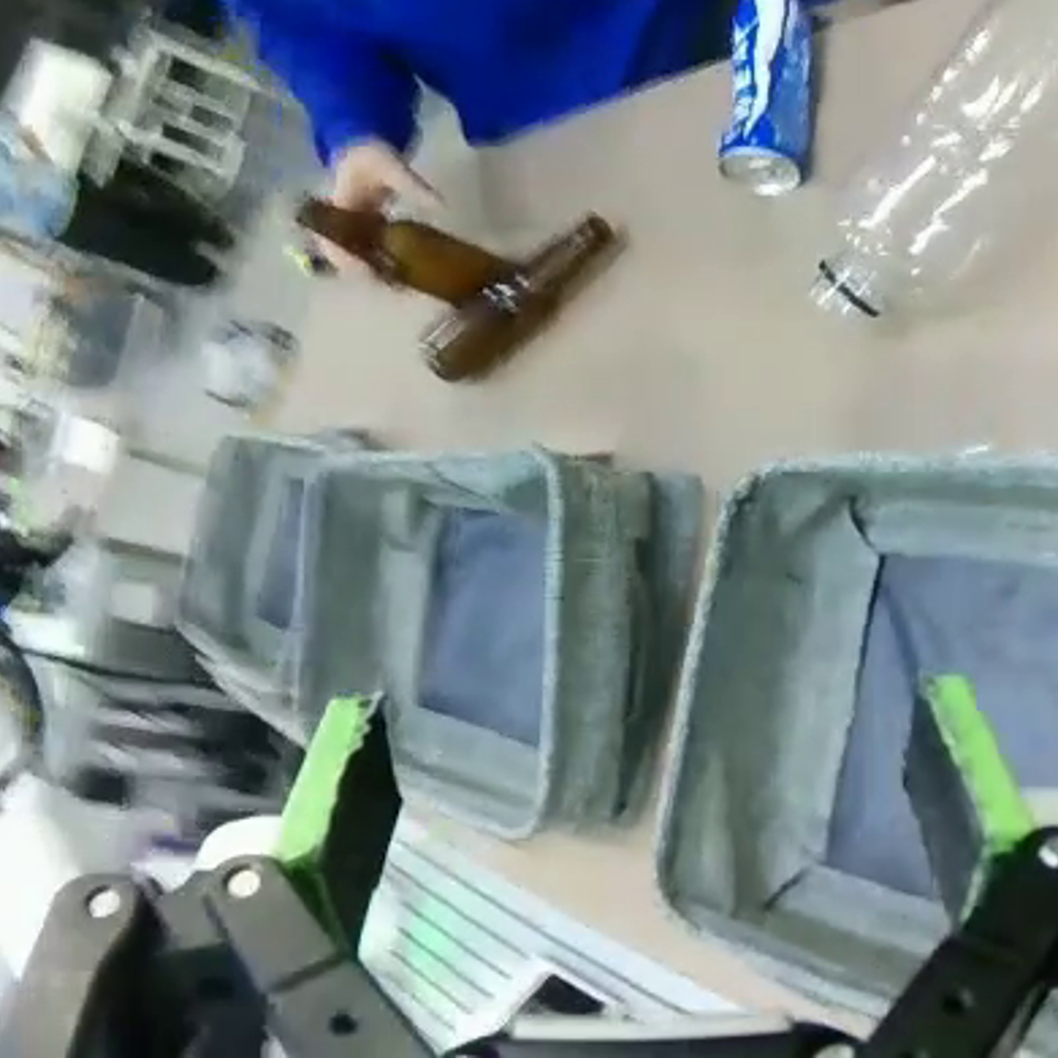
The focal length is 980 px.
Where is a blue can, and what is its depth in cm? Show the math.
Position in the image: (766, 147)
Edge pixels: (734, 88), (812, 97)
Size in pixels = sqrt((812 - 734)^2 + (97 - 88)^2) = 79 px
Physical size: about 5.0 cm
Depth = focal length * physical size / size in pixels = 980 * 5.0 / 79 = 62.0 cm
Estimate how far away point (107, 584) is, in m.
2.07
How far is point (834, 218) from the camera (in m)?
0.57
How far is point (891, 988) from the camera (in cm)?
34.1
